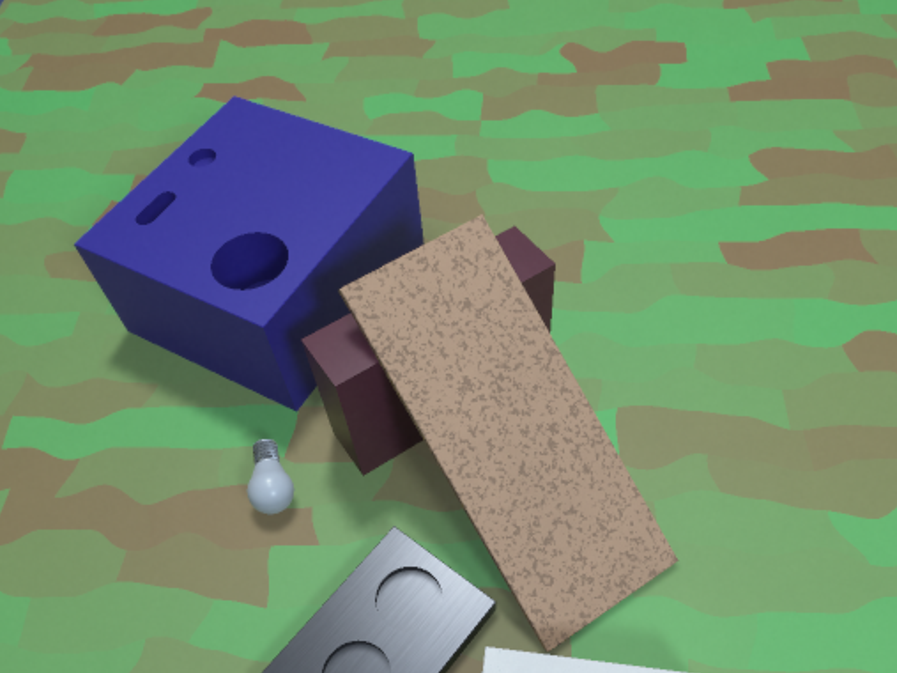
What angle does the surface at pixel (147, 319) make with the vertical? 0°
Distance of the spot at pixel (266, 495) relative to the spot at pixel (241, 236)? 6 inches
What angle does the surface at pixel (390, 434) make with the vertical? 0°
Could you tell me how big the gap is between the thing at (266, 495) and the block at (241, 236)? 1 inch
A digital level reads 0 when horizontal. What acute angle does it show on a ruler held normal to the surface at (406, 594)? 90°
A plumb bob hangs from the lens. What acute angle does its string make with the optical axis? 39°
